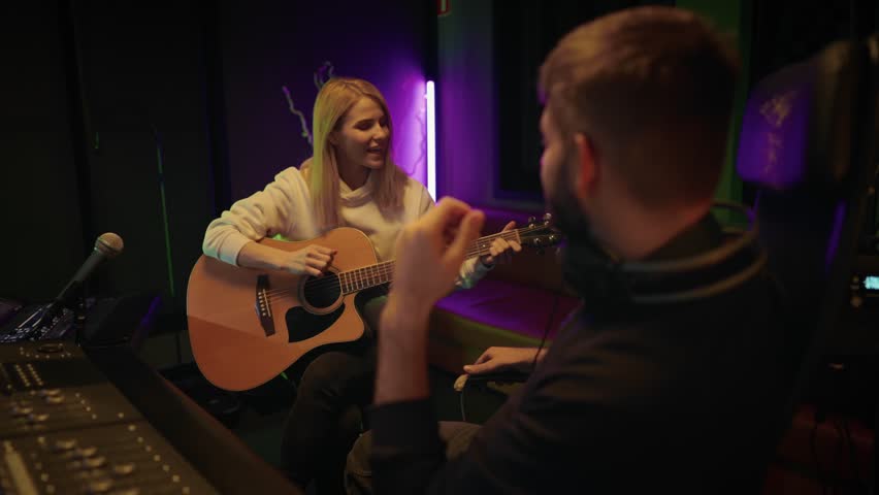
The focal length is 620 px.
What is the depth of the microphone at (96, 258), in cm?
158.2
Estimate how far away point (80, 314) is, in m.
1.546
